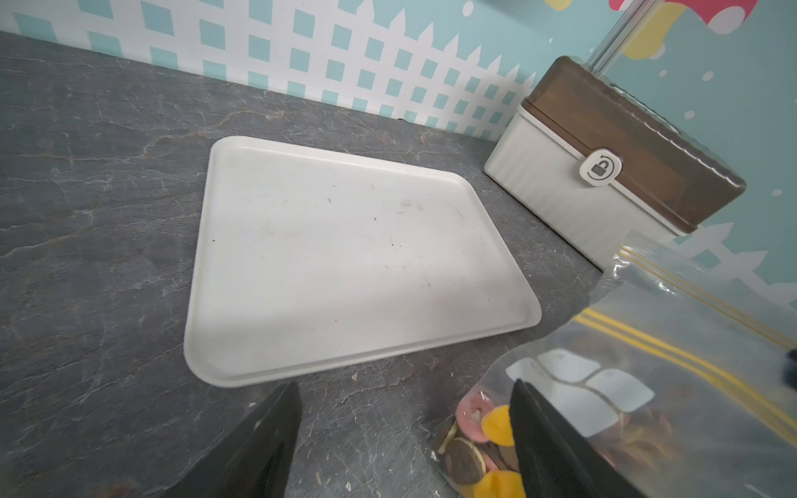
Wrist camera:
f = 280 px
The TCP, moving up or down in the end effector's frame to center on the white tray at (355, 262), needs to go 68 mm down.
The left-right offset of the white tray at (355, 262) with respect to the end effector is 51 mm left.
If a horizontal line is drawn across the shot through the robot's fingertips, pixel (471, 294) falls above it.
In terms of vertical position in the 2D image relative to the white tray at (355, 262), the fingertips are further down.
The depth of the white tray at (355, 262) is 305 mm.
